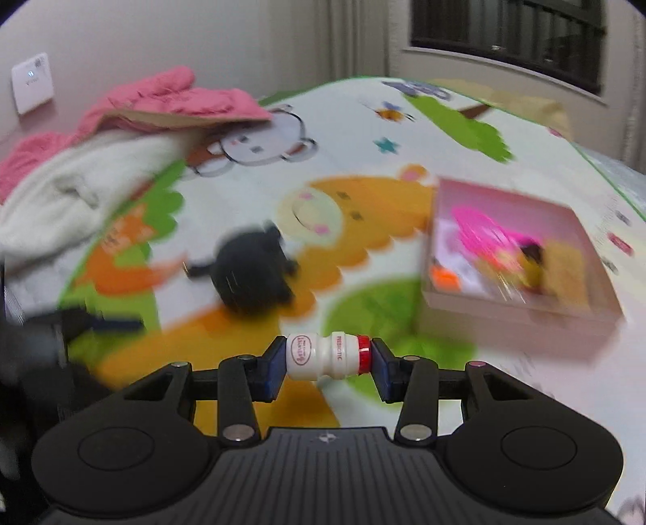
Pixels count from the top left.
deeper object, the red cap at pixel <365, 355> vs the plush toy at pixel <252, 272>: plush toy
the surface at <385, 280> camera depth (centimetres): 30.7
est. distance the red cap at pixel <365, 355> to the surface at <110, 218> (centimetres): 51.3
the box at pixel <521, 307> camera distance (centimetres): 19.7
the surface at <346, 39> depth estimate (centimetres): 158.8
